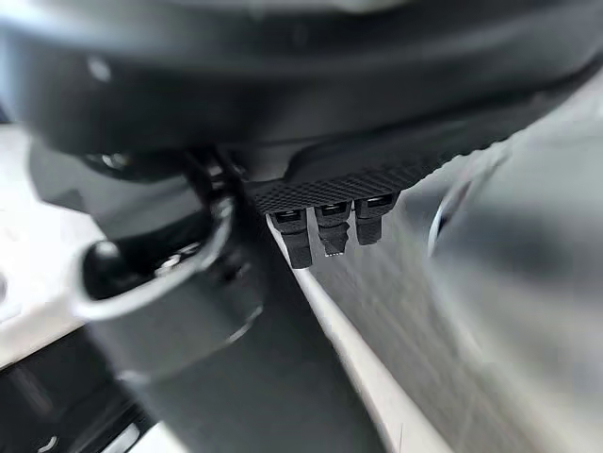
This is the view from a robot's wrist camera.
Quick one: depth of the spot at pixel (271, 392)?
5.8 cm

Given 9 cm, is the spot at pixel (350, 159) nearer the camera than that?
yes

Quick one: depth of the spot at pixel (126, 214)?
5.1 cm

